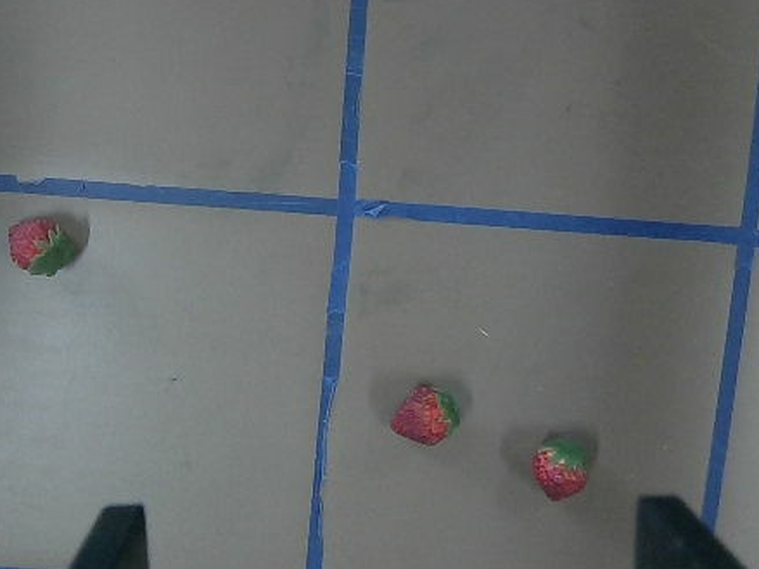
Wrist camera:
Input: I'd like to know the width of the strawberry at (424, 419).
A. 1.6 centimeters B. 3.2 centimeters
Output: B.
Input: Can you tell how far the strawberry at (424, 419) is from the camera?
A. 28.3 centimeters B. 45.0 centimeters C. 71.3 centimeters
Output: B.
